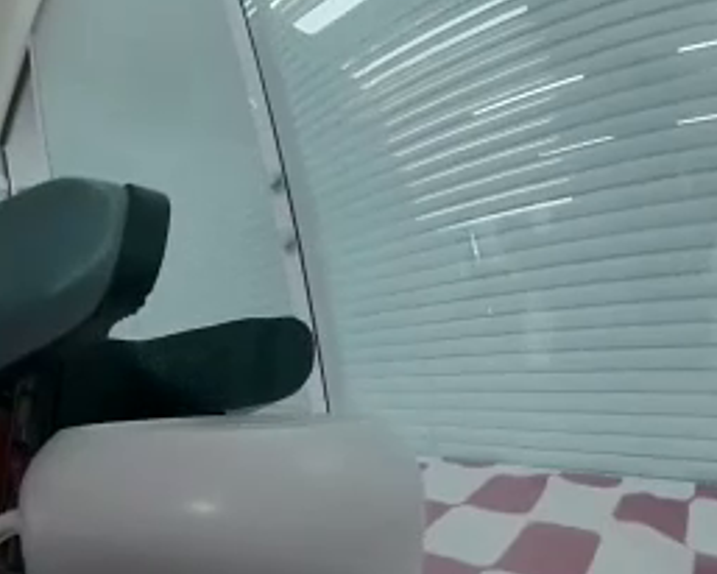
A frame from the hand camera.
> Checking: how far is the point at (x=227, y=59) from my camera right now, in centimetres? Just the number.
72.7
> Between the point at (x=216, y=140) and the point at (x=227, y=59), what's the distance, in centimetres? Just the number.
14.4
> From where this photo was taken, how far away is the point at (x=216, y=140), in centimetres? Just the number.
76.6
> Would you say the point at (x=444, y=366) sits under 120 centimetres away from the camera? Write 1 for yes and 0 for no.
1
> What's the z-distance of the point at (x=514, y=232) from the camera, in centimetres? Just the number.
48.0
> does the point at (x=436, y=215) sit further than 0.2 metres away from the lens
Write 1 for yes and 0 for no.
1
